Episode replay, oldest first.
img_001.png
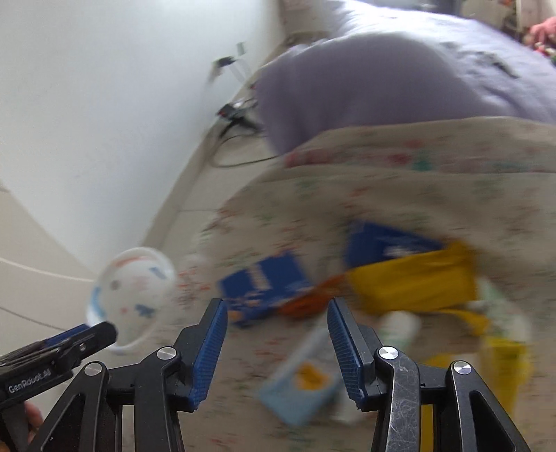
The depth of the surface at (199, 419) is 0.211 m.
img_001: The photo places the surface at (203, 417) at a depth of 0.214 m.
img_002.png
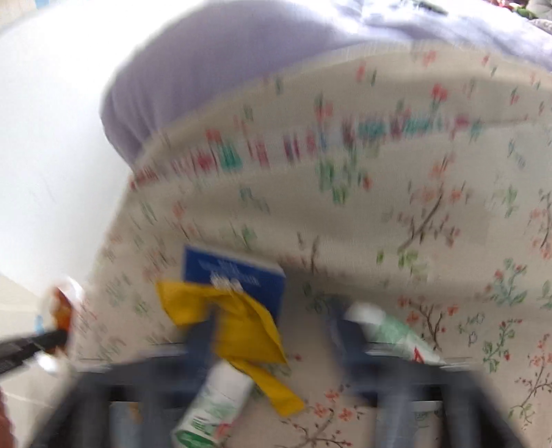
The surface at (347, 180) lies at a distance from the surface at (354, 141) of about 0.021 m.
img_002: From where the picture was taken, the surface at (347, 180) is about 0.112 m away.
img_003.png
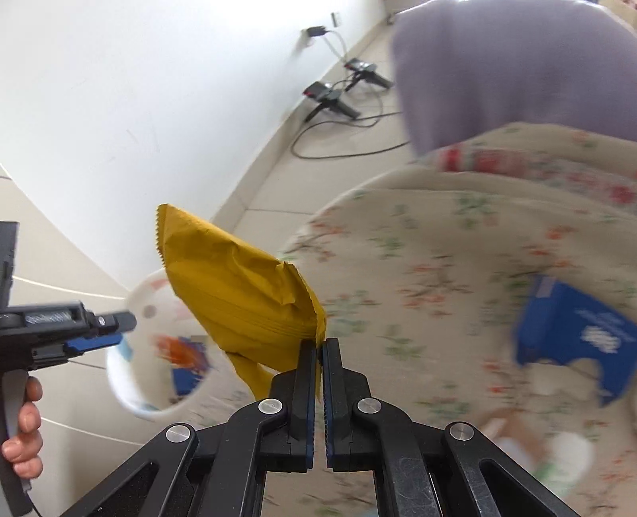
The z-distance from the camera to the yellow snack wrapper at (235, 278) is 0.111 m.
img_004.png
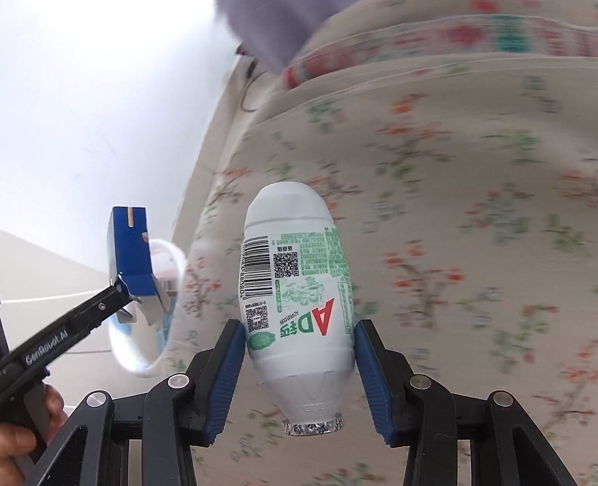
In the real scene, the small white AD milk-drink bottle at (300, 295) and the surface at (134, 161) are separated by 0.677 m, point to point.
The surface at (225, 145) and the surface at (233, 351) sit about 0.893 m from each other.
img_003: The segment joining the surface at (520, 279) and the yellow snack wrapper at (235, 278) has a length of 0.227 m.
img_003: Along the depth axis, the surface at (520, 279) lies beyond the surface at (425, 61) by 0.030 m.
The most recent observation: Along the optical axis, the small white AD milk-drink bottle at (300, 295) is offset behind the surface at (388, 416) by 0.044 m.
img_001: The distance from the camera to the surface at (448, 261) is 0.170 m.
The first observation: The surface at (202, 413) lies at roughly 0.218 m from the camera.
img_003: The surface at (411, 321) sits 0.226 m from the camera.
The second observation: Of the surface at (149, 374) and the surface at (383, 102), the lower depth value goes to the surface at (149, 374).
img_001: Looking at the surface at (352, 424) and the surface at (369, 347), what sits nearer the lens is the surface at (369, 347).
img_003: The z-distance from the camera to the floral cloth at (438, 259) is 0.244 m.
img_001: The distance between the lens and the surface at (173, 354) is 0.066 m.
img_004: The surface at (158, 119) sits 0.608 m from the camera.
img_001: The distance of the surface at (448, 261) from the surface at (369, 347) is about 0.157 m.
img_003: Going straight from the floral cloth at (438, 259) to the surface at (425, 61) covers 0.187 m.
